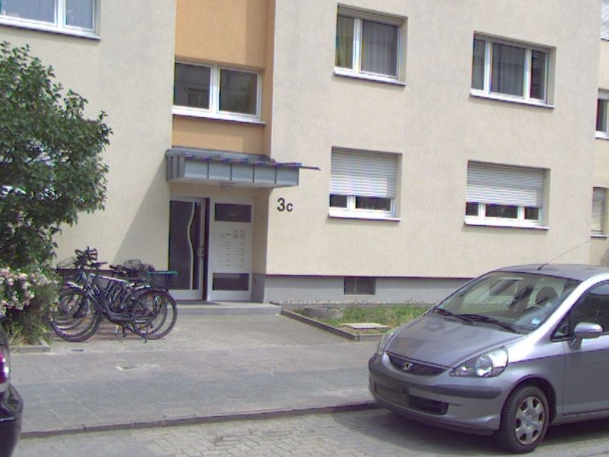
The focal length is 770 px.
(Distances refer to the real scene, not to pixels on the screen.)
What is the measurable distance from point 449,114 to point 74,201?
920cm

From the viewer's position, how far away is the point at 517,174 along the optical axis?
18.4 m

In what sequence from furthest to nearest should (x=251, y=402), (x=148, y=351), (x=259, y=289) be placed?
1. (x=259, y=289)
2. (x=148, y=351)
3. (x=251, y=402)

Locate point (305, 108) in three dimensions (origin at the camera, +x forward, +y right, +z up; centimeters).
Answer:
(1553, 1, 228)

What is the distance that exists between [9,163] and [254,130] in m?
5.49

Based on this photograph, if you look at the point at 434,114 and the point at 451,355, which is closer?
the point at 451,355

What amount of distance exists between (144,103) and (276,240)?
11.7 ft

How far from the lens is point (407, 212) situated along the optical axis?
16.8m

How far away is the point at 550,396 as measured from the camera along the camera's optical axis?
263 inches

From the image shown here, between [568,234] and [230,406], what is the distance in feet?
45.9

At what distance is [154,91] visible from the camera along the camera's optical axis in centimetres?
1416

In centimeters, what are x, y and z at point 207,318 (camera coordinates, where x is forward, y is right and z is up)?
(1296, -165, -147)

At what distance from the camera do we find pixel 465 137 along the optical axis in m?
17.5

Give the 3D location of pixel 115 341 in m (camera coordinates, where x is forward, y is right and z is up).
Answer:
(10.41, -2.58, -1.48)

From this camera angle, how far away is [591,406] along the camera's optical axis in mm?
7059

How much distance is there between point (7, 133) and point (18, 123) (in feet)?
0.75

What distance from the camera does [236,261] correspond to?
15.7m

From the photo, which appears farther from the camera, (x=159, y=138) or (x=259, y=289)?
(x=259, y=289)

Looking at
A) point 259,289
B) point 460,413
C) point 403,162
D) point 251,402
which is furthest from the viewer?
point 403,162

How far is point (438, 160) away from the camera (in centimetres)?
1716

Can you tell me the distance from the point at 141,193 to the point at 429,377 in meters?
8.68

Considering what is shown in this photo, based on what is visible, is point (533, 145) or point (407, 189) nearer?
point (407, 189)

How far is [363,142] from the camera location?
16.3m
